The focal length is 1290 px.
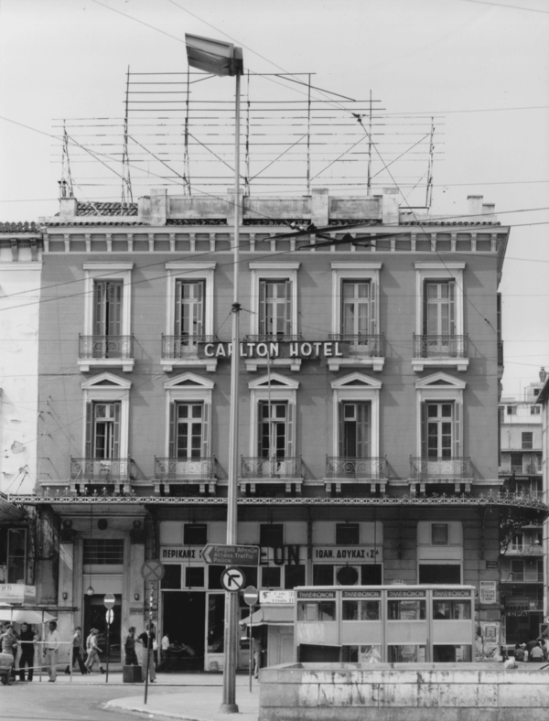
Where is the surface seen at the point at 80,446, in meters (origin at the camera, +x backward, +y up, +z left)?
(-45.28, -3.03, 6.77)

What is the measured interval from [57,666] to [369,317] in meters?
16.1

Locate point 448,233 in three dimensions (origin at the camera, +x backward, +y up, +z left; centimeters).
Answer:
(-4559, 447, -614)

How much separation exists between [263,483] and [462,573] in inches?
294

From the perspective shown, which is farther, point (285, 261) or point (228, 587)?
point (285, 261)

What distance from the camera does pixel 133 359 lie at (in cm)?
4547

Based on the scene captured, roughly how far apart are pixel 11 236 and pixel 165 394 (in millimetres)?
7982

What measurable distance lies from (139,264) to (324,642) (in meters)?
21.6

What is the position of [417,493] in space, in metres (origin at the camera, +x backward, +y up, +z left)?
(-44.28, -4.56, -4.90)

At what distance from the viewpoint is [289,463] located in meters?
44.6

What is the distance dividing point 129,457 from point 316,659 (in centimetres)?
1827

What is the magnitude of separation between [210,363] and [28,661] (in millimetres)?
12419

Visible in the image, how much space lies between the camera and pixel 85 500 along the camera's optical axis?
43.8 metres

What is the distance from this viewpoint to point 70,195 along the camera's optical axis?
161ft

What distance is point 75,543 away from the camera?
4512 centimetres

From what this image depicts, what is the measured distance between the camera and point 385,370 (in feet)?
149

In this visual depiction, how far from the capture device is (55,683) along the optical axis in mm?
36344

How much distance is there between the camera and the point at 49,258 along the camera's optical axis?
153 feet

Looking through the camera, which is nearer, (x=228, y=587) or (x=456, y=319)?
(x=228, y=587)

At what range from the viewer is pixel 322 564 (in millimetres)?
44500

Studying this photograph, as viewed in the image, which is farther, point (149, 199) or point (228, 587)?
point (149, 199)
